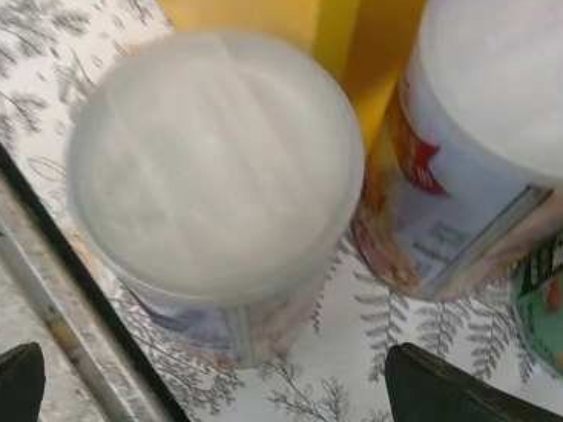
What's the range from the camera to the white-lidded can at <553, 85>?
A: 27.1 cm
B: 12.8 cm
B
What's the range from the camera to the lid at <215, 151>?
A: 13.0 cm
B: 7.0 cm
A
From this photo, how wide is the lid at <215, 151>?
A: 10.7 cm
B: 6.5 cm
B
